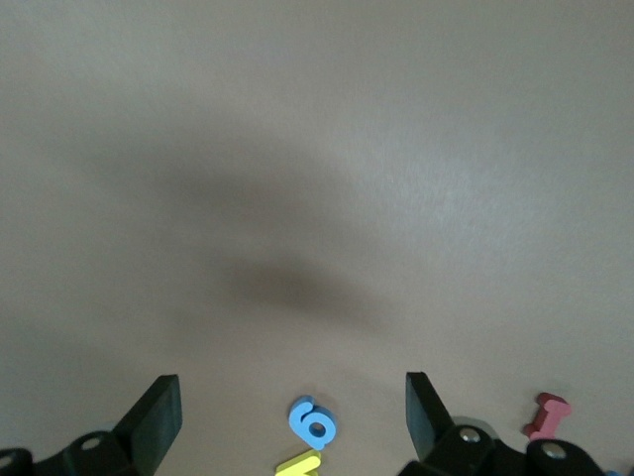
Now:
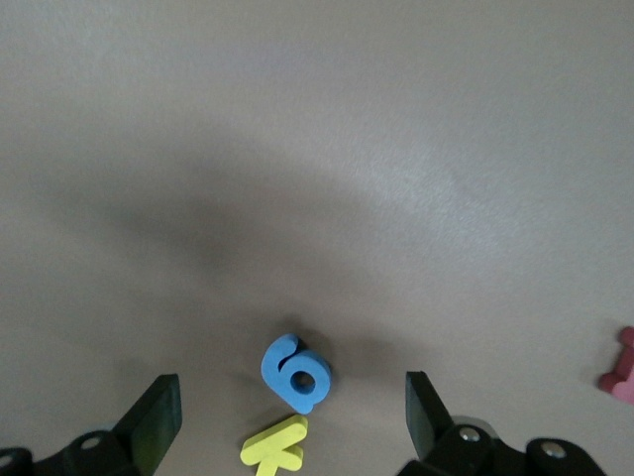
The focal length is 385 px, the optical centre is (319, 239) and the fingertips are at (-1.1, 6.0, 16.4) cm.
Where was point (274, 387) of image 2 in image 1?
[298, 432]
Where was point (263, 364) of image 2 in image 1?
[290, 417]
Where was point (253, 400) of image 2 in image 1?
[283, 439]
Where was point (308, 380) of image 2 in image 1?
[321, 428]
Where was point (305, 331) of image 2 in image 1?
[319, 394]
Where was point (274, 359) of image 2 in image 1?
[298, 414]
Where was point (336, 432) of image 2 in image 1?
[342, 463]
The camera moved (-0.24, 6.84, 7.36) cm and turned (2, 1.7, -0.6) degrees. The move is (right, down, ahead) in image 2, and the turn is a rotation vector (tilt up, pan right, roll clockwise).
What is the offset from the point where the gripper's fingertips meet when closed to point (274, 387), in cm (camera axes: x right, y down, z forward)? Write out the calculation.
In image 1: (298, 432)
Lens distortion: small
With the camera's turn undone = (298, 432) rotated by (-2, -1.7, 0.6) degrees = (284, 449)
Shift in y = 449 - 387 = 62 px
Pixels from centre = 449 - 239 = 210 px
Depth = (focal length × move down - pixels from centre × move ahead) / shift = (385 × 6.84 - 210 × 7.36) / 62 = (2633.4 - 1545.6) / 62 = 1087.8 / 62 = 17.5 cm
Right of the camera = (x - centre x) × depth / focal length = (274 - 319) × 17.5 / 385 = -2.0 cm
Down from the camera = (y - centre y) × depth / focal length = (387 - 239) × 17.5 / 385 = 6.7 cm
Offset = (right, down, depth) - fingertips = (-2.0, 6.7, 17.5) - (-1.1, 6.0, 16.4) = (-0.9, 0.7, 1.1) cm
Is that point where the fingertips would close? maybe
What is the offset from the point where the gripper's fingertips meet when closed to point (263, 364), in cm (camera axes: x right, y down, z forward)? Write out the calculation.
In image 1: (290, 417)
Lens distortion: small
With the camera's turn undone = (290, 417) rotated by (-2, -1.7, 0.6) degrees = (276, 434)
Shift in y = 434 - 364 = 70 px
Pixels from centre = 434 - 239 = 195 px
Depth = (focal length × move down - pixels from centre × move ahead) / shift = (385 × 6.84 - 195 × 7.36) / 70 = (2633.4 - 1435.2) / 70 = 1198.2 / 70 = 17.1 cm
Right of the camera = (x - centre x) × depth / focal length = (263 - 319) × 17.1 / 385 = -2.5 cm
Down from the camera = (y - centre y) × depth / focal length = (364 - 239) × 17.1 / 385 = 5.6 cm
Offset = (right, down, depth) - fingertips = (-2.5, 5.6, 17.1) - (-1.1, 6.0, 16.4) = (-1.4, -0.4, 0.7) cm
Is that point where the fingertips would close? maybe
